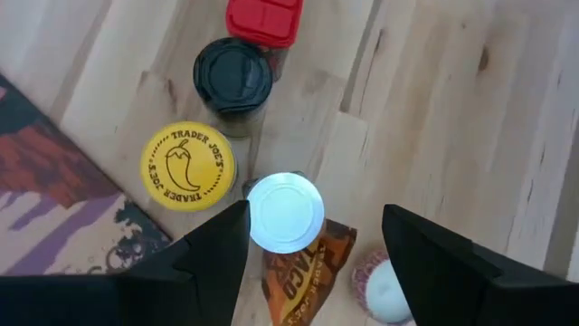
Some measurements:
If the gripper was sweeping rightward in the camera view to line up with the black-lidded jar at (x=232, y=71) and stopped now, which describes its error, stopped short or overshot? overshot
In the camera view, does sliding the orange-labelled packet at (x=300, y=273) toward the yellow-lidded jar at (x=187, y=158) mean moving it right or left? left
